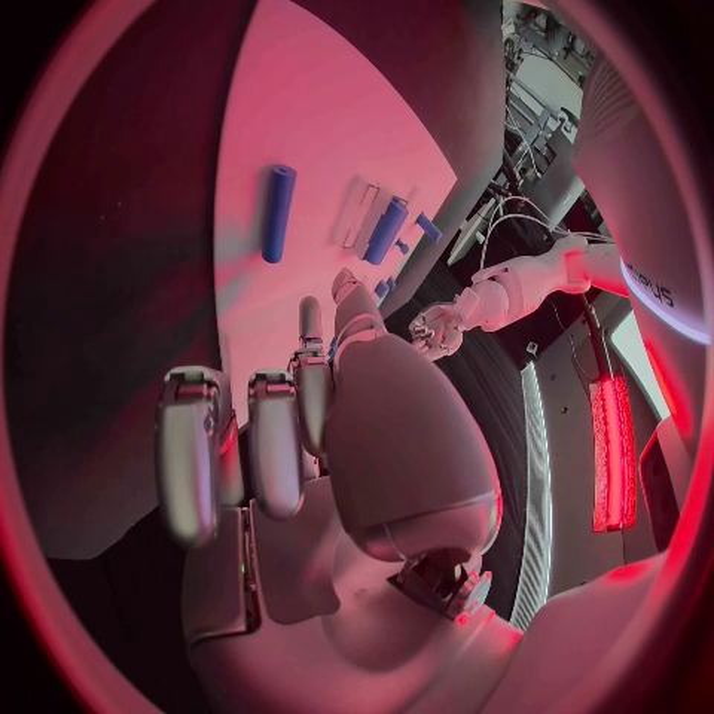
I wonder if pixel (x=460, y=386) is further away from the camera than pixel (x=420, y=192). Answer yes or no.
Yes.

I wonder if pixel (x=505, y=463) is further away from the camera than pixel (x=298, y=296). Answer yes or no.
Yes.

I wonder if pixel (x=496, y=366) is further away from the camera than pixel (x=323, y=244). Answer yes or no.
Yes.

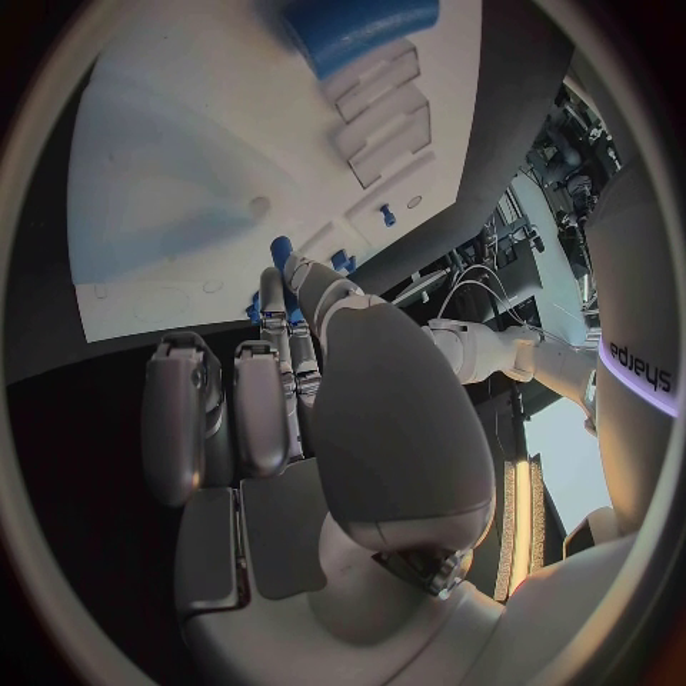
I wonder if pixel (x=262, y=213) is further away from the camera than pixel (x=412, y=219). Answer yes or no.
No.

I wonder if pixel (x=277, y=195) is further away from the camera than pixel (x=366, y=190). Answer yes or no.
No.

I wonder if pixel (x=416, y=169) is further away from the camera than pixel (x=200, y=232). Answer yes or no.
Yes.

